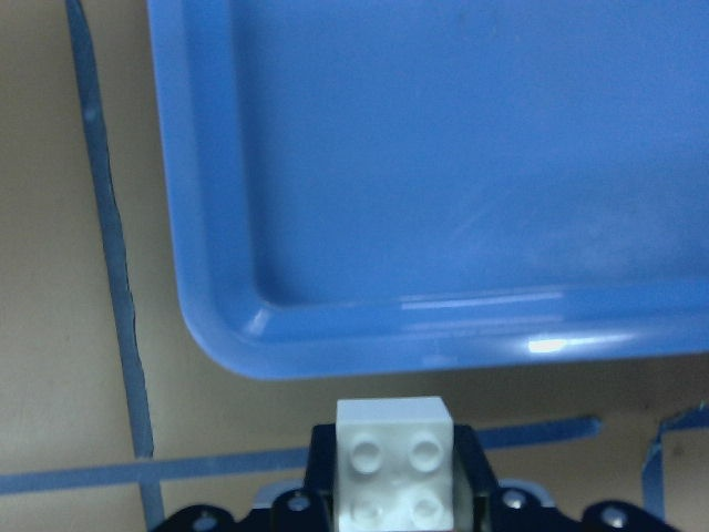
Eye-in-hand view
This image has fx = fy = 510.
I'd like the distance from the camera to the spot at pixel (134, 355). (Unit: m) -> Estimated at 0.240 metres.
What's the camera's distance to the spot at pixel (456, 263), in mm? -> 231 millimetres.
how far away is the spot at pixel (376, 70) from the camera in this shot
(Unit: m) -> That's 0.225 metres.
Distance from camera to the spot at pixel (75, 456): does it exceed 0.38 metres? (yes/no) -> No.
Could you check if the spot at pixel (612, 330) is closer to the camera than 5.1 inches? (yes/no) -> No.
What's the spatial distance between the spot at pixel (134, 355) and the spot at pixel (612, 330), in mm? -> Around 217 millimetres.
